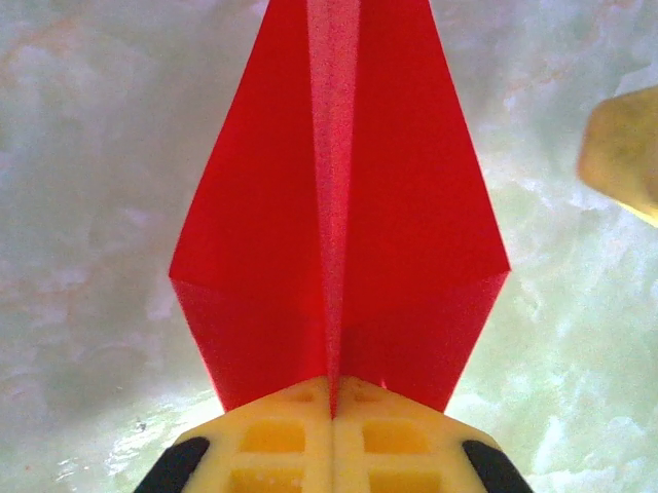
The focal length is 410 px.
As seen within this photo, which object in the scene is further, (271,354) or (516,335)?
(516,335)

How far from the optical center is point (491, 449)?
0.061m

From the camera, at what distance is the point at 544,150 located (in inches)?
6.28

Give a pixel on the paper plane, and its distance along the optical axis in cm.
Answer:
(401, 237), 8.5 cm

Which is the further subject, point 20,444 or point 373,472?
point 20,444

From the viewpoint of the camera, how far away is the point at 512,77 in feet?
0.499

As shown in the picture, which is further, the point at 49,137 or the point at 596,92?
the point at 596,92

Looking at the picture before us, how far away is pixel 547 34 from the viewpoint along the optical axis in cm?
15.6

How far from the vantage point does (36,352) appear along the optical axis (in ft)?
0.356

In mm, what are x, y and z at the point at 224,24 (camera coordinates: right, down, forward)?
(-31, -65, 118)

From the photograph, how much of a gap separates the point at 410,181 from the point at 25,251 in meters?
0.101

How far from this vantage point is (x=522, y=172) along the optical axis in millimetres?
157

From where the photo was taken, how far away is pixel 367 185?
0.084 meters

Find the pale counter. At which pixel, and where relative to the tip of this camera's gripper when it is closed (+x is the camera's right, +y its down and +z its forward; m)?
(93, 205), offset (-0.066, -0.041, 0.015)

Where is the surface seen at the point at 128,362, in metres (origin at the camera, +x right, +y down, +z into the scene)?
(-0.058, 0.034, 0.116)

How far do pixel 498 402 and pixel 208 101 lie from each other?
0.506ft

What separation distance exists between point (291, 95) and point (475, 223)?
4.9 centimetres

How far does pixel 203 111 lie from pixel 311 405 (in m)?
0.088

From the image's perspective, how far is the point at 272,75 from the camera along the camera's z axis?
86mm
